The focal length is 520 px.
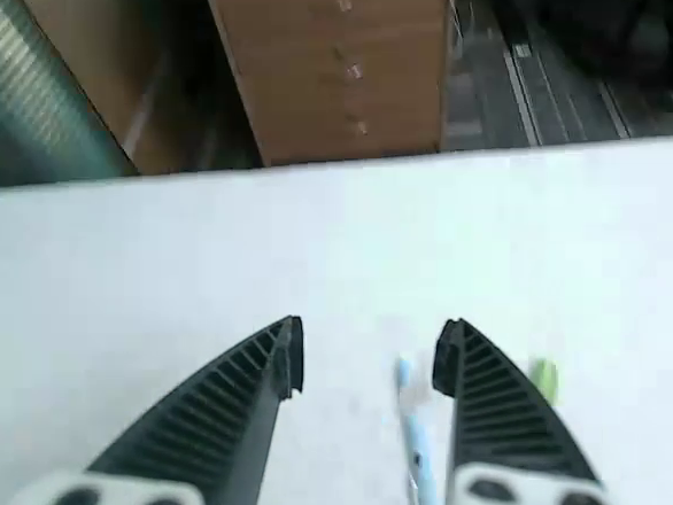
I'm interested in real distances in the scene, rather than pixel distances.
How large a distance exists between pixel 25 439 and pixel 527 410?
0.439 m

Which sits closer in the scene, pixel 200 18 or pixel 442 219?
pixel 442 219

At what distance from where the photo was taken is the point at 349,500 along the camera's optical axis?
34.8 cm

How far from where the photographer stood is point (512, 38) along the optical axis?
1921 mm

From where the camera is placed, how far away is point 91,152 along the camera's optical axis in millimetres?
1123

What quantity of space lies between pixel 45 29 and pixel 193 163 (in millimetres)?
583

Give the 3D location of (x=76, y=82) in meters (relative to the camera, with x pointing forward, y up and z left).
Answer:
(1.080, 0.353, 0.538)

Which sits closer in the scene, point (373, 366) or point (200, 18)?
point (373, 366)

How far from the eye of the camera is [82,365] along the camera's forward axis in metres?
0.448

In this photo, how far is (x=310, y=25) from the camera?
1113 millimetres

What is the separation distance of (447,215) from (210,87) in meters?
1.409

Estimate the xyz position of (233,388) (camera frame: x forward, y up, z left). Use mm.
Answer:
(103, -27, 20)

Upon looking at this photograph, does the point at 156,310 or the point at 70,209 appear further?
the point at 70,209

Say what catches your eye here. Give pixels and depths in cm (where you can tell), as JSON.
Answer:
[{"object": "slim light-blue pen", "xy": [417, 455], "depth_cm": 35.8}, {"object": "green highlighter", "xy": [544, 380]}]

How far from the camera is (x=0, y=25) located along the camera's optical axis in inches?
35.81

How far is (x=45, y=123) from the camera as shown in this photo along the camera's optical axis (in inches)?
39.57

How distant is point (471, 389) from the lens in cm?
10.4

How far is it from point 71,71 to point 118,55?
0.593ft
